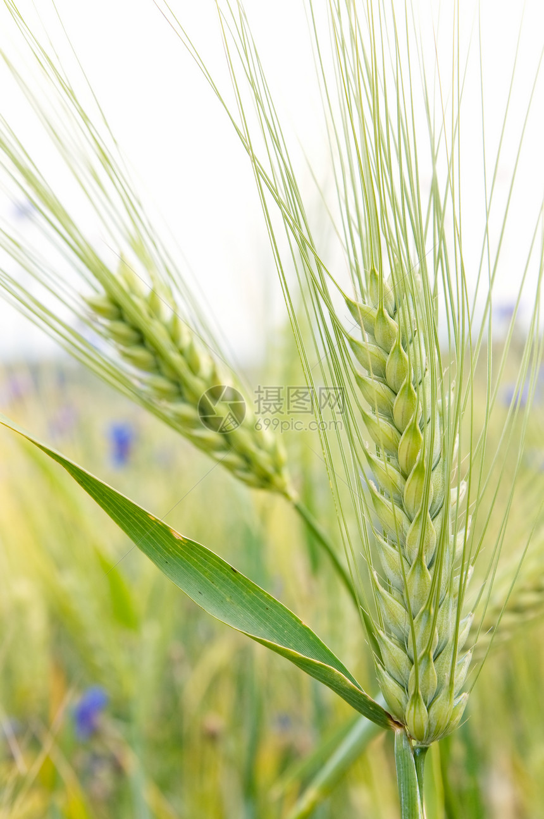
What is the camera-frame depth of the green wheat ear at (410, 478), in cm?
23.1
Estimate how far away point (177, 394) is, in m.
0.276
